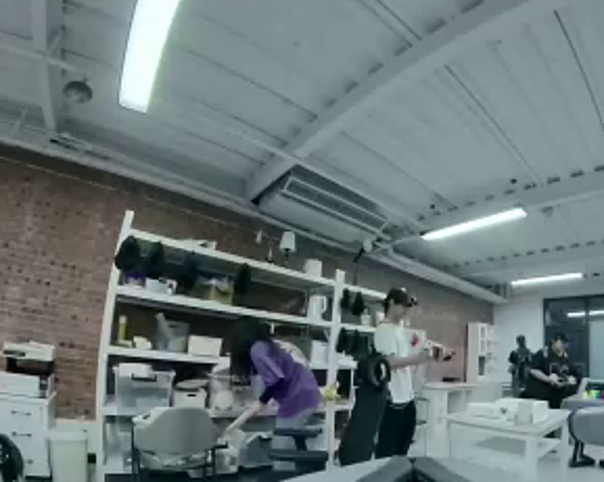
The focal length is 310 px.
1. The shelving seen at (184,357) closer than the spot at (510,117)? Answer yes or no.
No.
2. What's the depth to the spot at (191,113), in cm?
264.0
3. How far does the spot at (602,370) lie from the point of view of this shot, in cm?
327.8
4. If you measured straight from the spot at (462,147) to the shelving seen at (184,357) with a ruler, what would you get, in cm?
288.3
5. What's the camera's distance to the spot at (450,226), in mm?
3103
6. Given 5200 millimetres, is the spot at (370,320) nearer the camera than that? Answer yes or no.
Yes.
